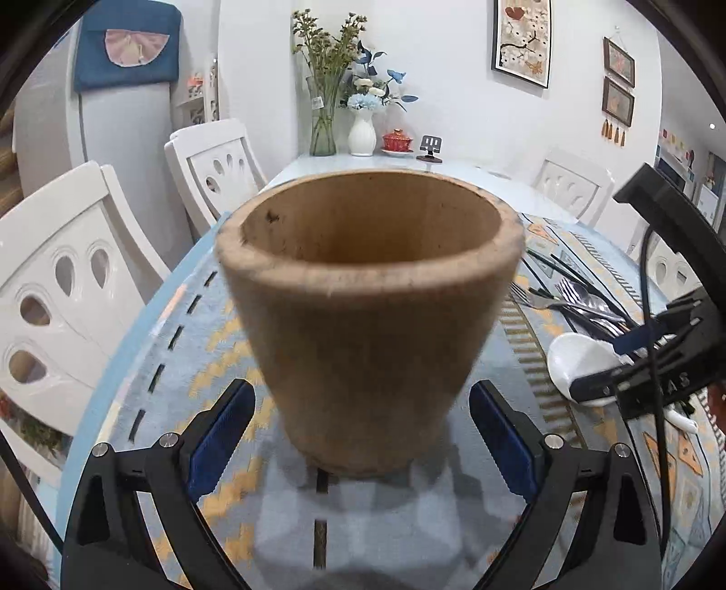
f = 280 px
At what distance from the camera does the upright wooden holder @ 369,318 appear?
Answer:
The depth of the upright wooden holder @ 369,318 is 5.3 cm.
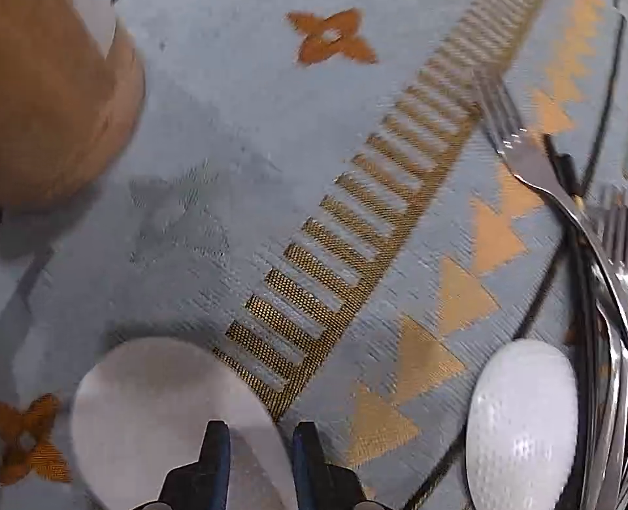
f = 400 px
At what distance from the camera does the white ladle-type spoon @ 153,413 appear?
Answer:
The depth of the white ladle-type spoon @ 153,413 is 12.1 cm.
